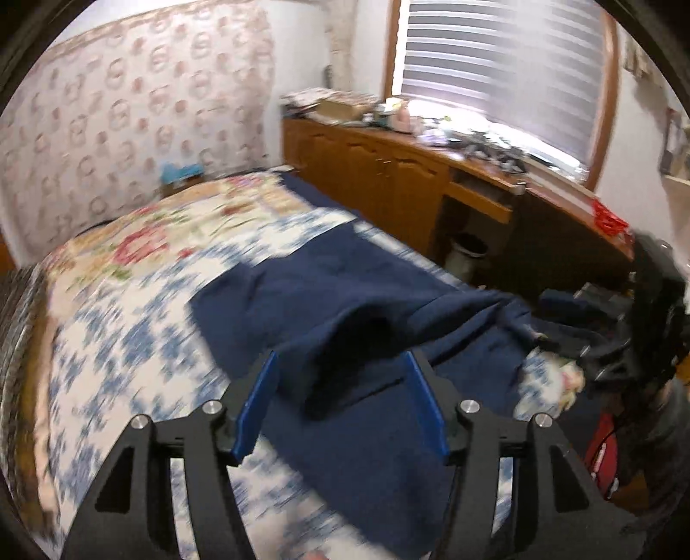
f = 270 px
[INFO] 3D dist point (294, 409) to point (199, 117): 6.6ft
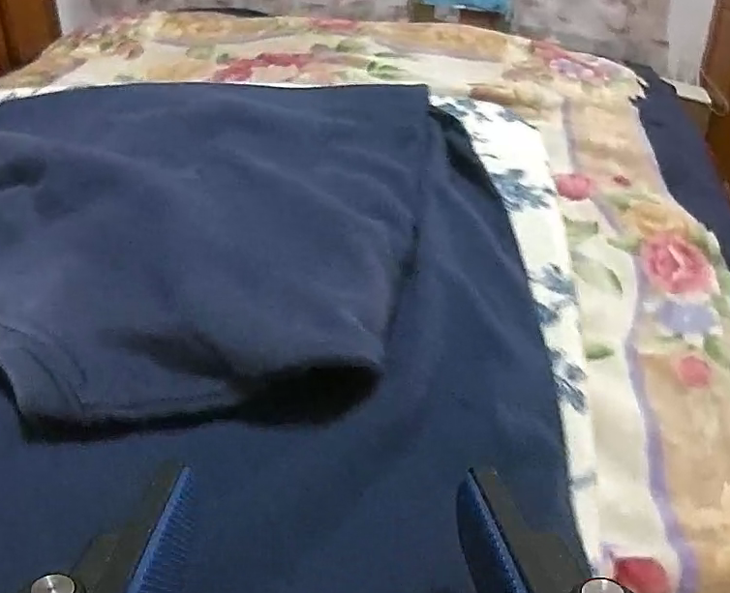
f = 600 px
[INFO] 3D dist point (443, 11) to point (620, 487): 5.4ft
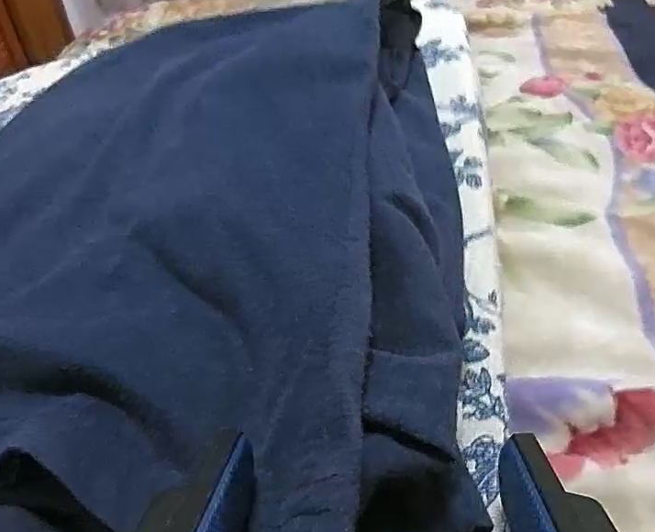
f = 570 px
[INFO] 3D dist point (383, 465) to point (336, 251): 0.2ft
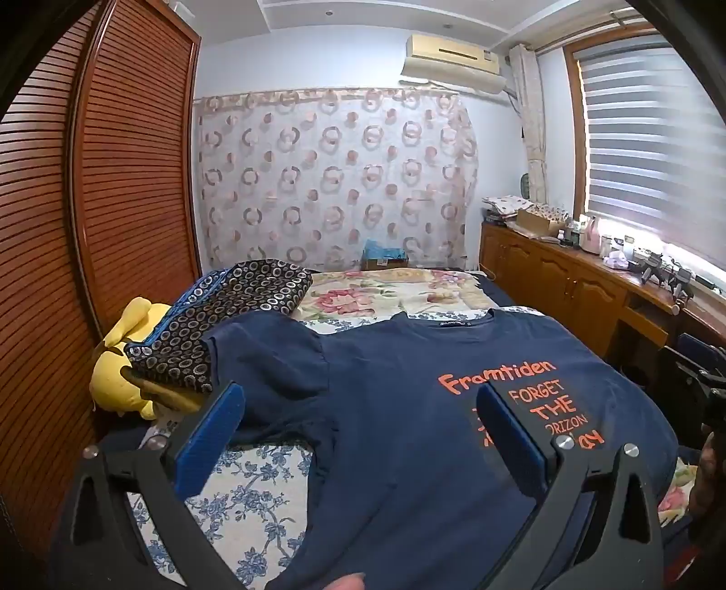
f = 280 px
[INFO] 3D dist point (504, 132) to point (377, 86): 3.8ft
